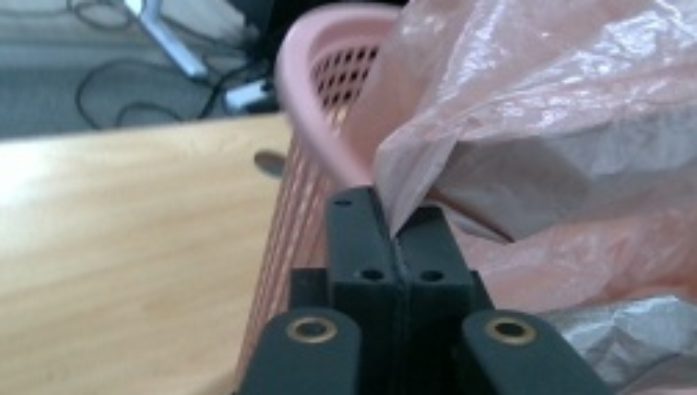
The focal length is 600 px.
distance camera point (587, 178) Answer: Roughly 12.2 cm
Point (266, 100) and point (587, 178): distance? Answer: Roughly 197.0 cm
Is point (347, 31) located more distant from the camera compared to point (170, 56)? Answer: No
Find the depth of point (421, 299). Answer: Roughly 8.6 cm
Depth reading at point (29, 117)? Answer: Roughly 153.6 cm
